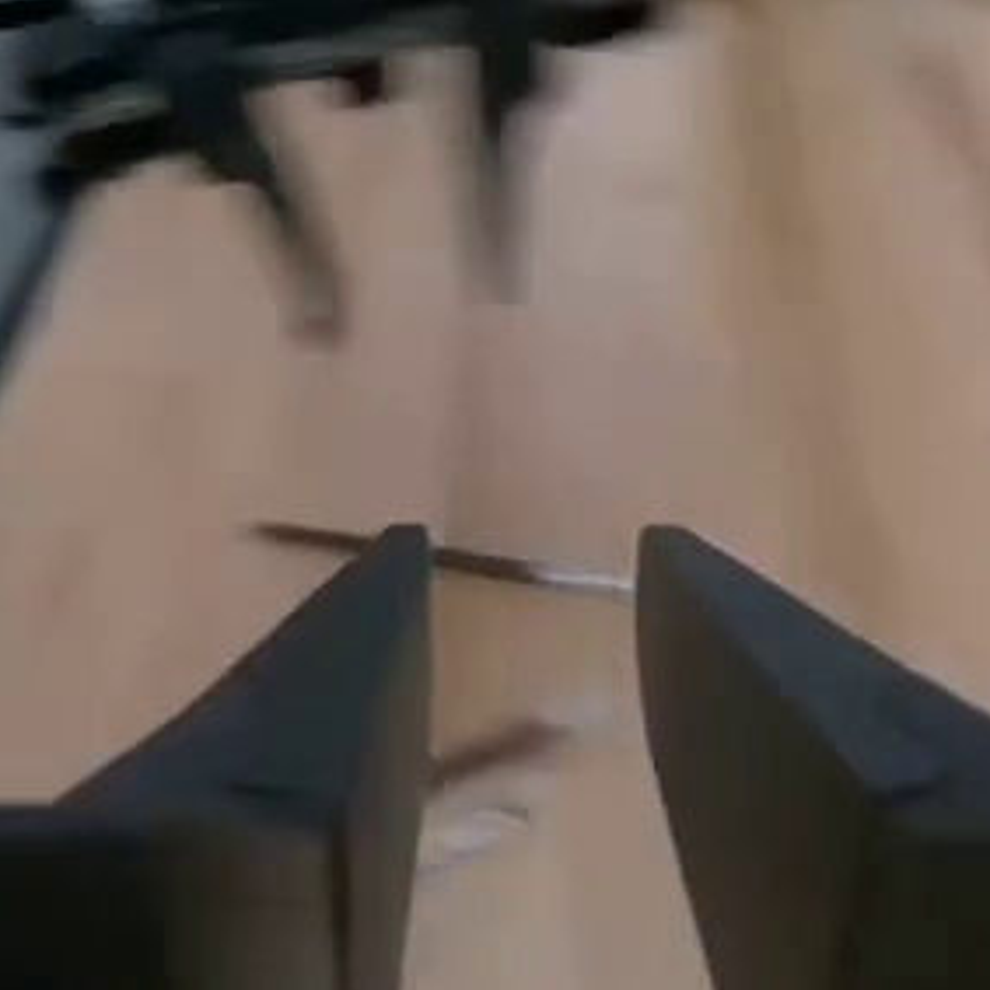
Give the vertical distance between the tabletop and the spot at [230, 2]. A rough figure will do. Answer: Approximately 18 cm
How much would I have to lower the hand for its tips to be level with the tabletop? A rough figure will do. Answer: Approximately 21 cm
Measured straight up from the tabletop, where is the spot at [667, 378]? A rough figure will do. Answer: Approximately 0 cm
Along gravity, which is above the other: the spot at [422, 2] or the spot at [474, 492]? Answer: The spot at [422, 2]
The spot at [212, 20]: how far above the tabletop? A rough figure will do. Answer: Approximately 18 cm
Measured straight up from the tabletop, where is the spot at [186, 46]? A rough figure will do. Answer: Approximately 17 cm
